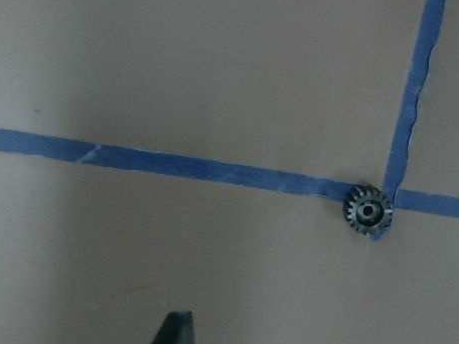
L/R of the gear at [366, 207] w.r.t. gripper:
right
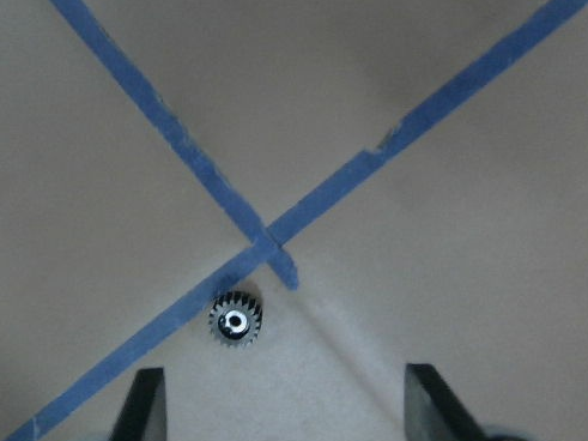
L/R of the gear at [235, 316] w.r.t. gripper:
left
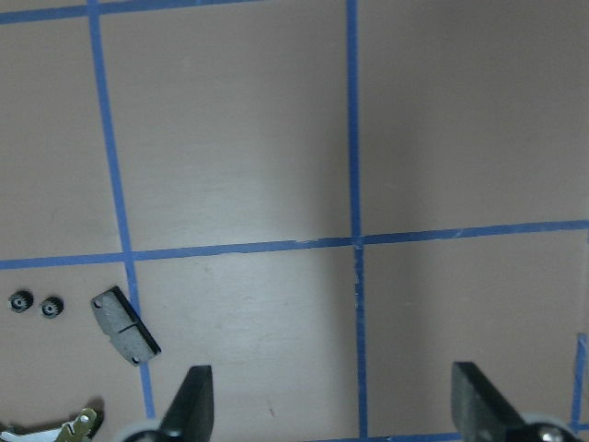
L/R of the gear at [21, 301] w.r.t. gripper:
left
